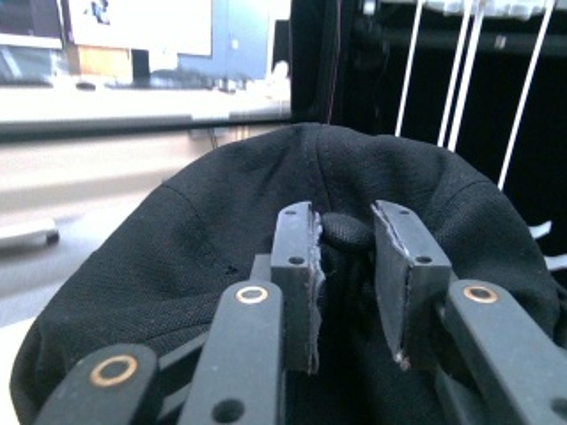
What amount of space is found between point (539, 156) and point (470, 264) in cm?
115.5

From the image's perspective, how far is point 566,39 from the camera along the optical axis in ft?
3.176

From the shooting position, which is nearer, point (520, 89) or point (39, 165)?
point (520, 89)

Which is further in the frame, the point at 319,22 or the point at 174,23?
the point at 174,23

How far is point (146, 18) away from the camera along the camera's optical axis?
1.704 meters

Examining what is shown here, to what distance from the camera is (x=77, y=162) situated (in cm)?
135.5

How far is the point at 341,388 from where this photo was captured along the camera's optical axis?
5.92 inches

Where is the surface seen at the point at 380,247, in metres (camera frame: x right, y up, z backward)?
(0.034, -0.012, -0.132)

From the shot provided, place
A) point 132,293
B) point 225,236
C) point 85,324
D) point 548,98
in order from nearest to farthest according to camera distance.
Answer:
point 85,324, point 132,293, point 225,236, point 548,98

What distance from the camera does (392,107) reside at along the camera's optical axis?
135.9cm

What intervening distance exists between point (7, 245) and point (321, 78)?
4.830 ft

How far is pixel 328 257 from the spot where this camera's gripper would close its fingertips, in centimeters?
3.5

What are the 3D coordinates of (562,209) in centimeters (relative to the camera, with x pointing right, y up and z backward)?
(82.2, 0.8, -108.0)

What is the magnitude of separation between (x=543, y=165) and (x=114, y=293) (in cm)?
125.6

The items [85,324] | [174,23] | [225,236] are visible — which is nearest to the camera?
[85,324]

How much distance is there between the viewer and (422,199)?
17.5cm

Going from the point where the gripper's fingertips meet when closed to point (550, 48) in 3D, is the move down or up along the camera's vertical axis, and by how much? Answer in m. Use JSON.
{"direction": "up", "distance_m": 0.450}

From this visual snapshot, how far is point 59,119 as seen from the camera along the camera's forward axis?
3.898 ft

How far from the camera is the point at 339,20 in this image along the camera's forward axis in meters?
1.349

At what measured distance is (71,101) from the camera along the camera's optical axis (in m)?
1.379

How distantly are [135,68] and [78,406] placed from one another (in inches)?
76.91

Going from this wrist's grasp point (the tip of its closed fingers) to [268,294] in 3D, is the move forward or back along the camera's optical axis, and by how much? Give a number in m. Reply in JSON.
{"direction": "back", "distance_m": 0.030}

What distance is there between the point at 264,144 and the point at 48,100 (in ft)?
4.778

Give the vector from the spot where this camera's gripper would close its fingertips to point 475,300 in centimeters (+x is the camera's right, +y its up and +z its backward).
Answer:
(2.3, -1.0, 3.7)

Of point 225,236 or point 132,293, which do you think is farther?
point 225,236

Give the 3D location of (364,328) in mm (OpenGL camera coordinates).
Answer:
(30, -44, -143)

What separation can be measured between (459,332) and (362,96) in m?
1.453
